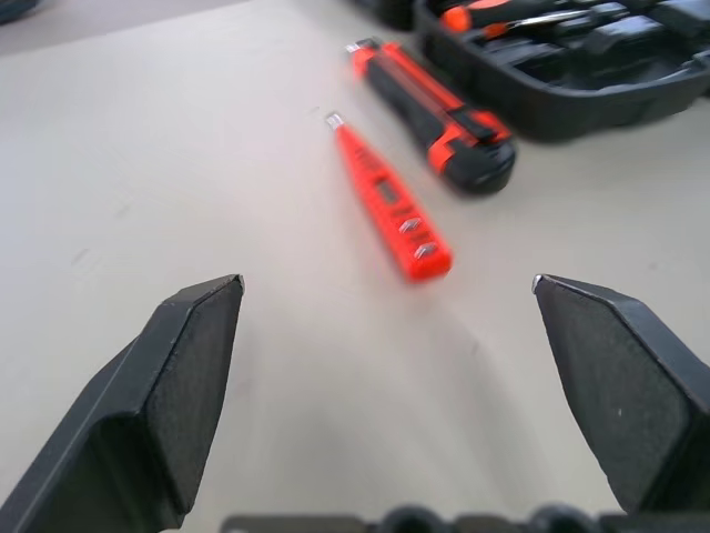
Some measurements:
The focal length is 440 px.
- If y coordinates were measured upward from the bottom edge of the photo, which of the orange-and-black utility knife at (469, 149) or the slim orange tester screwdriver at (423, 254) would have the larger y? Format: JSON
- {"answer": "the orange-and-black utility knife"}
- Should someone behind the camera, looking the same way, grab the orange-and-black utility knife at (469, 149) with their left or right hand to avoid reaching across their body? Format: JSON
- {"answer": "right"}
